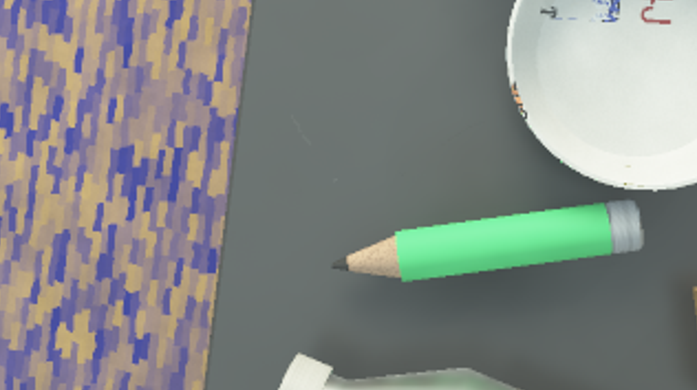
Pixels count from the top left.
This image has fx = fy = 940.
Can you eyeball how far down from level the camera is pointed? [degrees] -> 83°
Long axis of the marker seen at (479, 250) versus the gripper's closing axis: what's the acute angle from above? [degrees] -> 8°
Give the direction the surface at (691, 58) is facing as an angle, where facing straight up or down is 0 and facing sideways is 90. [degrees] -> 0°
